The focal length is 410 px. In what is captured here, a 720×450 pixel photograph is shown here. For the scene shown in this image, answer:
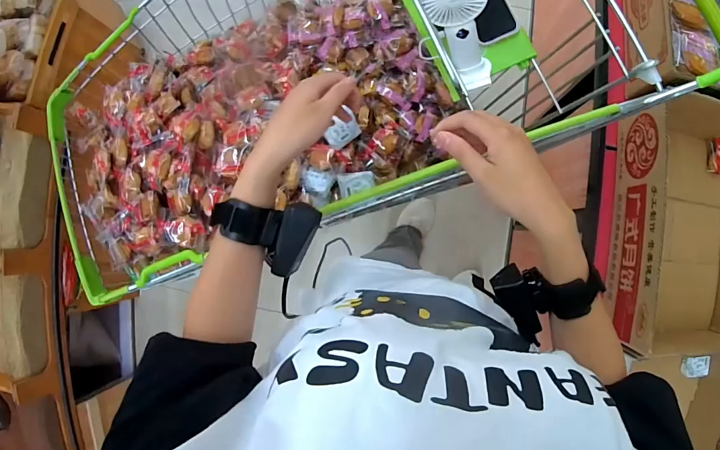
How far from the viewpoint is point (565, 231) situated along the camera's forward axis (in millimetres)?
305

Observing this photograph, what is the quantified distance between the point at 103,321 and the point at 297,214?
4.438 feet

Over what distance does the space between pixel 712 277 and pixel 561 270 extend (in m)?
0.55

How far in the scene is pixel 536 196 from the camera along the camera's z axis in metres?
0.30

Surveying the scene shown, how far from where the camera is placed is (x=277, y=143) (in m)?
0.36

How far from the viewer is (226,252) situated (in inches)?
14.05

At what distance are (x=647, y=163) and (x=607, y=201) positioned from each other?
11.6 centimetres

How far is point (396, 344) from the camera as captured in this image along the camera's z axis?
23.7 cm

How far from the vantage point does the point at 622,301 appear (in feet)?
1.76

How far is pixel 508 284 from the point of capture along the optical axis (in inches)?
13.65

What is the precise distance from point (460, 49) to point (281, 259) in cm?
36.8

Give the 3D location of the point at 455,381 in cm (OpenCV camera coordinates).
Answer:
(5.1, 9.1, 22.0)

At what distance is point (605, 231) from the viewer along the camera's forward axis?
60.3 cm

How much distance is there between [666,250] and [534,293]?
0.44 metres

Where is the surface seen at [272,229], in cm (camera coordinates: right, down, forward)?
(-8.1, 0.5, 37.6)

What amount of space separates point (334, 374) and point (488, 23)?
559 millimetres

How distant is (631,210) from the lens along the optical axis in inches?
21.16

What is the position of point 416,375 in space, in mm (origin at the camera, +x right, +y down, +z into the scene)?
(28, 83, 215)
